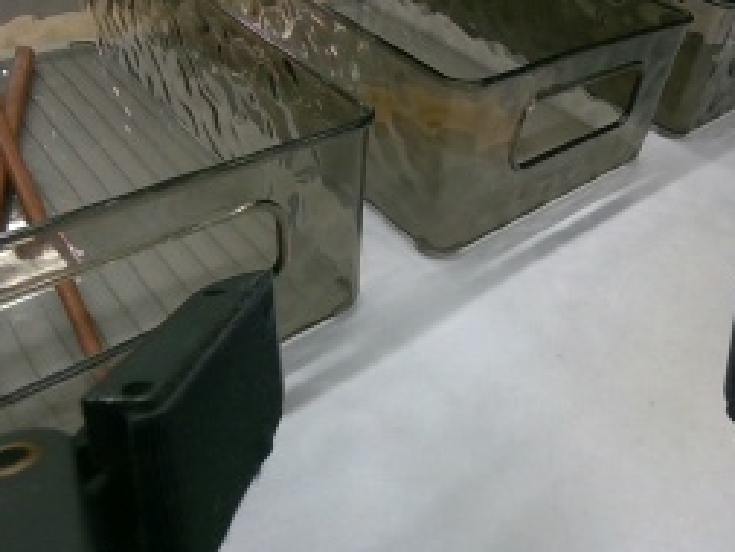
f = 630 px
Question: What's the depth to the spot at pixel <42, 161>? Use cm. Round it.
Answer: 29 cm.

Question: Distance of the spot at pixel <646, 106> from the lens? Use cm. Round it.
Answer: 28 cm.

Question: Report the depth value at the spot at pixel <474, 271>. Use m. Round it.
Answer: 0.25 m.

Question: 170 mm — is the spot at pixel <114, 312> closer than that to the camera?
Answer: No.

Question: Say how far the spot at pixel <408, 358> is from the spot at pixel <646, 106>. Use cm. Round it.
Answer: 18 cm.

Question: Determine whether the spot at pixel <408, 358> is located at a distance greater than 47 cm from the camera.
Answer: No.

